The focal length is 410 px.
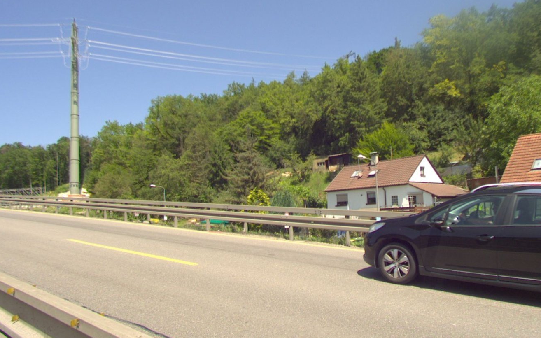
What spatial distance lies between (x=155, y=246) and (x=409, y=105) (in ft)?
209

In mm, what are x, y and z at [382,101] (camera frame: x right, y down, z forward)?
(17477, -10295, 63623)

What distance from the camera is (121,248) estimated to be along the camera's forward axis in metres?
10.3

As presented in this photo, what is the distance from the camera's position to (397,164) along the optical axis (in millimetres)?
42618

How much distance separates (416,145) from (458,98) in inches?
608

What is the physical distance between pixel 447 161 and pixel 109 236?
152 ft

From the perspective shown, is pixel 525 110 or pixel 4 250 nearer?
pixel 4 250

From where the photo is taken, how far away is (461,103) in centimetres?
6566

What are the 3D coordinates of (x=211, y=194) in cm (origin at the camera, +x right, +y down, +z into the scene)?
(-1103, 471, 7694)

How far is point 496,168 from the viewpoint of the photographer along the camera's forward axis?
38.1 m

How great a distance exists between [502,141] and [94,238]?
3874 centimetres

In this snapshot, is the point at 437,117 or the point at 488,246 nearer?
the point at 488,246

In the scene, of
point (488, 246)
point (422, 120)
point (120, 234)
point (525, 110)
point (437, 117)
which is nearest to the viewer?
point (488, 246)

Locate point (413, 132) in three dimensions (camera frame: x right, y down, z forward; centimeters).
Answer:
(1915, -471, 5412)

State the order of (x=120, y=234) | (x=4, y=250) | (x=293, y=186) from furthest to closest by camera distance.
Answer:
(x=293, y=186) > (x=120, y=234) > (x=4, y=250)

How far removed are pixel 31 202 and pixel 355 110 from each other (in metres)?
45.7

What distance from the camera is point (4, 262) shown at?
28.0ft

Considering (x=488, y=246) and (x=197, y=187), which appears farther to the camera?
(x=197, y=187)

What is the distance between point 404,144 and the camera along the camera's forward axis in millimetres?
52178

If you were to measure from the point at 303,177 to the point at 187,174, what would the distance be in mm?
21093

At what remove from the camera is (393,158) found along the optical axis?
5041 cm

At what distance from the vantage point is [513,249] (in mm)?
5084

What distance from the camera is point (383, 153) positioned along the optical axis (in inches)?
2032
